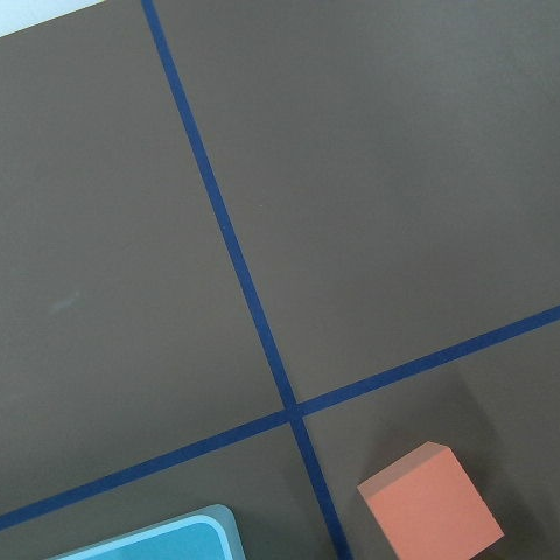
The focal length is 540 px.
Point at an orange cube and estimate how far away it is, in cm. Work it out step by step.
Position in the image: (426, 504)
Endpoints: (388, 538), (473, 485)
Size in pixels = √((473 − 388)² + (538 − 485)²) = 100 px
Physical size ≈ 6.4 cm
Distance from the camera = focal length × physical size ÷ size in pixels = 540 × 6.4 ÷ 100 = 34.6 cm
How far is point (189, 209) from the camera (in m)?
0.455
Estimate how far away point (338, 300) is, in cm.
43.4
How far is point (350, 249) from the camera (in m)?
0.443
